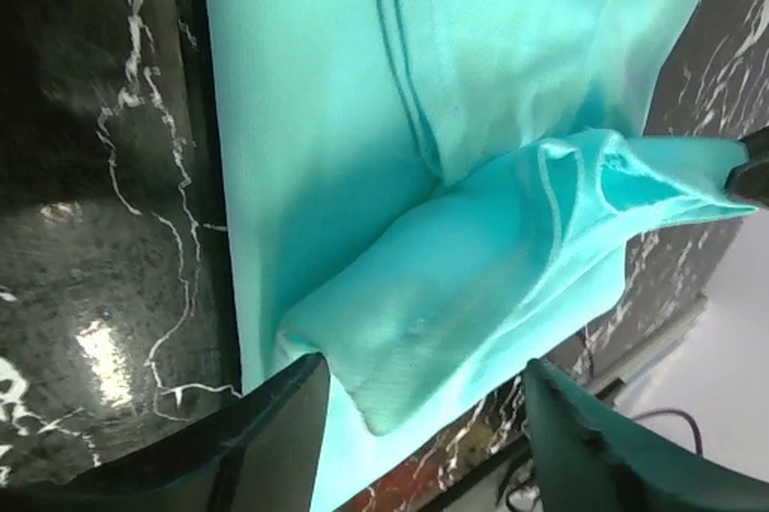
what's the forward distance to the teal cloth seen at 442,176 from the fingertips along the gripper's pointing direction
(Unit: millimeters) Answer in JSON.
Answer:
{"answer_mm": 77}
